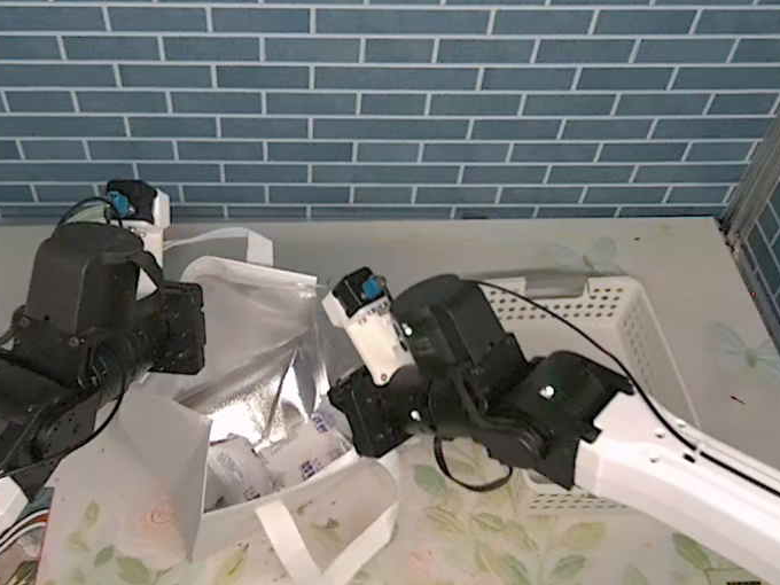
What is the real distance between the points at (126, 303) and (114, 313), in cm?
1.1
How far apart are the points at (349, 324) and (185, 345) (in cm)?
14.5
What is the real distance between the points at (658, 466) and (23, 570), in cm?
67.1
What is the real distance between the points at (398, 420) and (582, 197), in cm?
70.3
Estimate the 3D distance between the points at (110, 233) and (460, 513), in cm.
57.5
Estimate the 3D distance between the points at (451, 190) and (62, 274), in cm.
82.8
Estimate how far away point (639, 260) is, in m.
1.221
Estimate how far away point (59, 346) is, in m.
0.520
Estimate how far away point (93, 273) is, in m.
0.510
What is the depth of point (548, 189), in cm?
123.9
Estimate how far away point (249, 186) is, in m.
1.231
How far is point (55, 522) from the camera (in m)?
0.939
